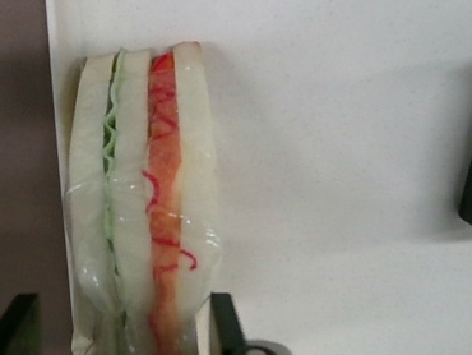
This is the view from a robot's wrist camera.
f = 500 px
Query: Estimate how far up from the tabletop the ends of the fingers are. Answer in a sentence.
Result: I'd estimate 0.058m.
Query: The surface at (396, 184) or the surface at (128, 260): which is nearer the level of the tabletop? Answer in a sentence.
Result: It's the surface at (396, 184).
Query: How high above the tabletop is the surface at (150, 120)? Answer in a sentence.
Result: It's 0.050m up.
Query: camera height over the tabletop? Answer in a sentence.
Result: The camera is at 0.206m.
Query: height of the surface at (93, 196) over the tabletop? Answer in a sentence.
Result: It's 0.063m up.
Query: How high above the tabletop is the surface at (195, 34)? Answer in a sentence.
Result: It's 0.000m up.
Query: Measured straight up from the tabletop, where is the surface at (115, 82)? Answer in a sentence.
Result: Its height is 0.035m.
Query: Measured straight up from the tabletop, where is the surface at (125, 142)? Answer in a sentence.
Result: It's 0.055m up.
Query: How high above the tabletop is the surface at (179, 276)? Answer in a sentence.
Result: Its height is 0.075m.
